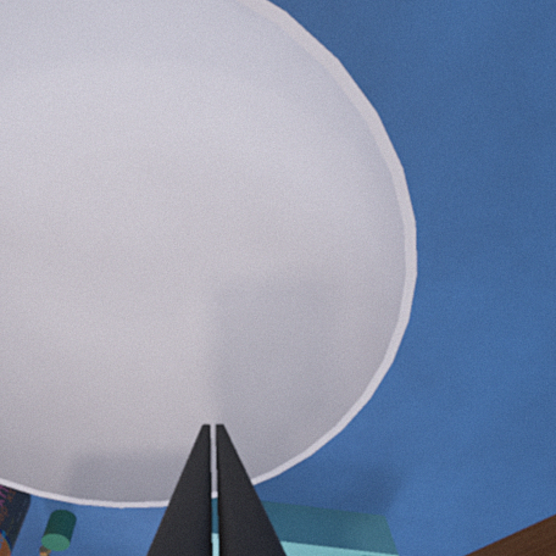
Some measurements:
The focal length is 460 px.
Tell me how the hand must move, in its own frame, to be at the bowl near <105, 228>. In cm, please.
left by 4.1 / up by 1.7 / forward by 8.7

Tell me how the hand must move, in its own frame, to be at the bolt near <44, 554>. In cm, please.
left by 9.9 / down by 19.1 / forward by 8.7

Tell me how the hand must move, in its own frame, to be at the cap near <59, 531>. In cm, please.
left by 8.3 / down by 15.9 / forward by 8.0

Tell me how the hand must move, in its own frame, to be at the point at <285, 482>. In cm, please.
right by 4.2 / down by 13.4 / forward by 9.0

